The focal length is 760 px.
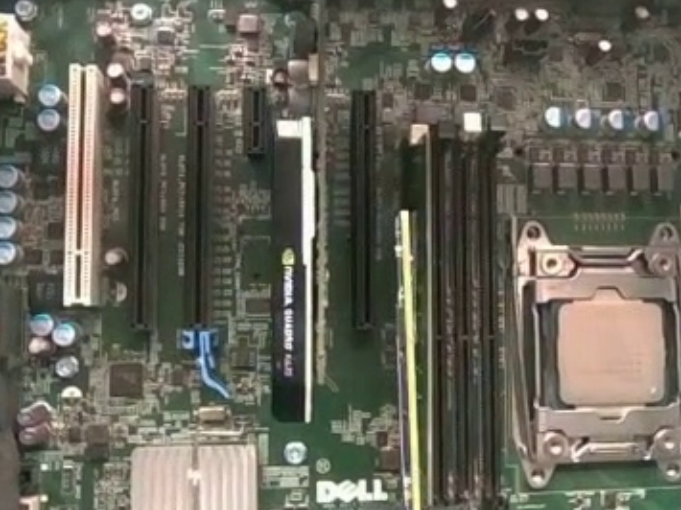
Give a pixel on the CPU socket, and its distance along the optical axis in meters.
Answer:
[605, 355], 0.290 meters

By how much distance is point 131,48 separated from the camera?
288 millimetres

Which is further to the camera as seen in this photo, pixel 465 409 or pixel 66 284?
pixel 465 409

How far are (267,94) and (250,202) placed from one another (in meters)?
0.041

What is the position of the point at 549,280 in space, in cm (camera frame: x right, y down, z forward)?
(8.1, 1.0, 29.1)

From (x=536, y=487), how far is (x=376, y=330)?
0.087m

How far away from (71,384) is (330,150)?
0.128 meters

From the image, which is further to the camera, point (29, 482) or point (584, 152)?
point (584, 152)

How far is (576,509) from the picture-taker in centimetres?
29.2

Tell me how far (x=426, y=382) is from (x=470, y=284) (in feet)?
0.135

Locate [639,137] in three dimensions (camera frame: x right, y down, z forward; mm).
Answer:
(122, -48, 304)

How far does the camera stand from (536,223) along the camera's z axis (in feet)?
0.973

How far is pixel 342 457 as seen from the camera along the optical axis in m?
0.286

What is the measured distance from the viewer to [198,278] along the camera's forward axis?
0.278m

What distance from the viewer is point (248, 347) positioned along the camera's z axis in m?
0.284

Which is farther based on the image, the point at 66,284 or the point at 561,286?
the point at 561,286

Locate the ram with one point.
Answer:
(411, 370)

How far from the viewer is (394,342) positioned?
0.292 meters

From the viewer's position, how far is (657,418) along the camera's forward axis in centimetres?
29.1
